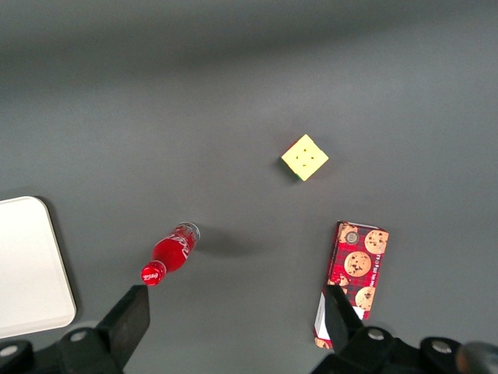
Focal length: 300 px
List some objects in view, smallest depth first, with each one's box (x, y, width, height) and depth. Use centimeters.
- red soda bottle: [142, 222, 58, 64]; 45.3 cm
- yellow cube: [281, 134, 47, 47]; 49.8 cm
- red cookie box: [314, 221, 75, 128]; 53.2 cm
- white tray: [0, 196, 76, 142]; 59.1 cm

